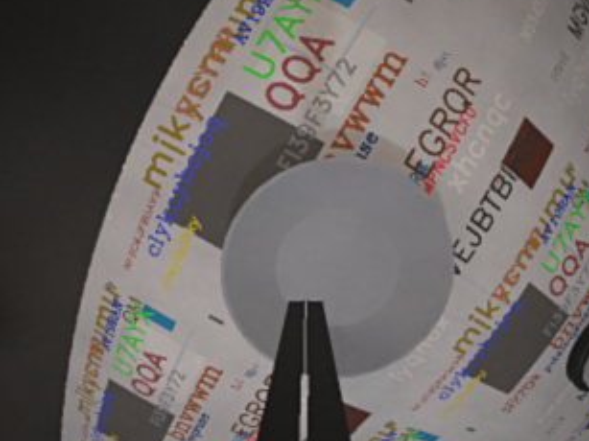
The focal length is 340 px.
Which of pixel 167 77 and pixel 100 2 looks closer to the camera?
pixel 167 77

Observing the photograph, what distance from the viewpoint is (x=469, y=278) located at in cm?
22.5

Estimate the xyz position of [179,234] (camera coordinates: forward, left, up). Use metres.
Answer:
(0.227, 0.081, -0.009)

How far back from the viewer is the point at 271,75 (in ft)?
0.670

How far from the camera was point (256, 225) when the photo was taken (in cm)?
20.7

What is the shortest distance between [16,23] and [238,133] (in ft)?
4.201

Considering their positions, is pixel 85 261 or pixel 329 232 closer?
pixel 329 232

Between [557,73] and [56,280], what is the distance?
4.260 ft

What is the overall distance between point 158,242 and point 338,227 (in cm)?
12.8

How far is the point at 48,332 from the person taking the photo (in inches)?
38.73

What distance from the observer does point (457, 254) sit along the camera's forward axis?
22.2cm

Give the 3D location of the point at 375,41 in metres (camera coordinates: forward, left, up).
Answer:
(0.196, -0.052, 0.119)

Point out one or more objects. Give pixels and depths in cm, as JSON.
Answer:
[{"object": "plate", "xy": [340, 259], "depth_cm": 22.2}]

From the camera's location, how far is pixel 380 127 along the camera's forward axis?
0.208m

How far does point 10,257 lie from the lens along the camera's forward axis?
93.2 centimetres

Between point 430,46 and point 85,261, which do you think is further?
point 85,261

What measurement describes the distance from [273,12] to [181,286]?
20.3 cm

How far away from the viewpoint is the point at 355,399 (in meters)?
0.250
